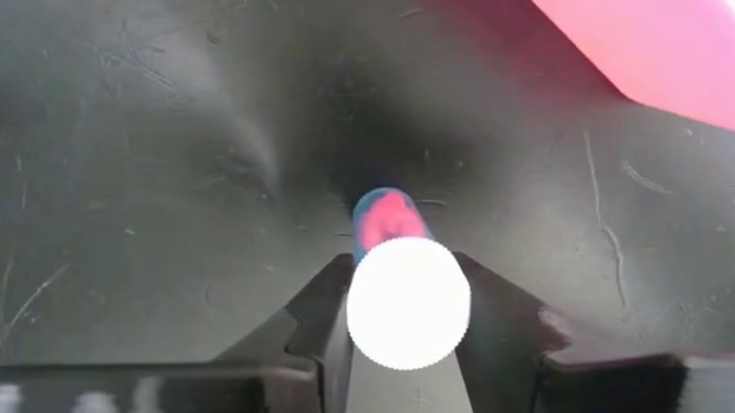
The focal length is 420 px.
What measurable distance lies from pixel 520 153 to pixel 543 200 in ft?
0.06

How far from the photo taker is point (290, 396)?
45 millimetres

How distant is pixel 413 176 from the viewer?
140mm

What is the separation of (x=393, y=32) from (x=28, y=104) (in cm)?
11.7

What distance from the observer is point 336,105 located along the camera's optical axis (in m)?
0.13

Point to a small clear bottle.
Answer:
[408, 295]

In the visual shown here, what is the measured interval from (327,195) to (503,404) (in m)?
0.09

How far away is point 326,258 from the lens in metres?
0.15

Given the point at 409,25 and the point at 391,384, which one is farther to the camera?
the point at 391,384

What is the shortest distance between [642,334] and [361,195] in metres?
0.12

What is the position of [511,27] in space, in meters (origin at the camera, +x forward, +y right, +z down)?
(0.129, 0.045, -0.056)

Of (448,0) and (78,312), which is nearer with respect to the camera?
(448,0)

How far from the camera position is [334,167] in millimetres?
139

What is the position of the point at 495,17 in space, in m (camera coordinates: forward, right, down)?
(0.128, 0.040, -0.058)

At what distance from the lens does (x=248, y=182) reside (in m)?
0.14

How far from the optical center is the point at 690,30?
0.08m

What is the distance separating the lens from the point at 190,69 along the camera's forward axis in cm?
13.0
